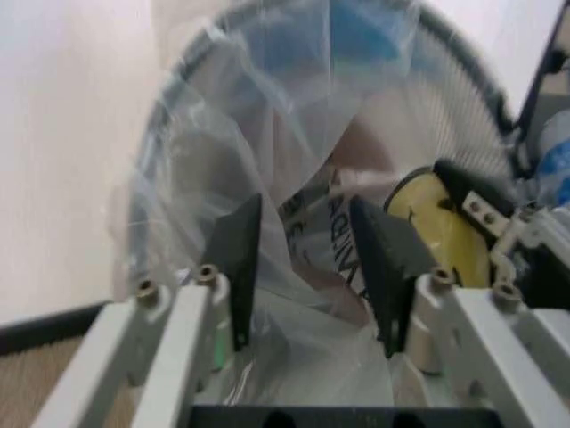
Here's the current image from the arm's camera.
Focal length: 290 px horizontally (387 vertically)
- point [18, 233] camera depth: 41.3 centimetres.
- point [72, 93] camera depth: 35.7 centimetres.
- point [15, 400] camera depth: 45.1 centimetres.
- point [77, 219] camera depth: 42.8 centimetres.
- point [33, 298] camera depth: 46.5 centimetres.
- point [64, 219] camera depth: 42.3 centimetres.
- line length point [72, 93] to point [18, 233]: 18.9 centimetres.
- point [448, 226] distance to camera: 20.2 centimetres.
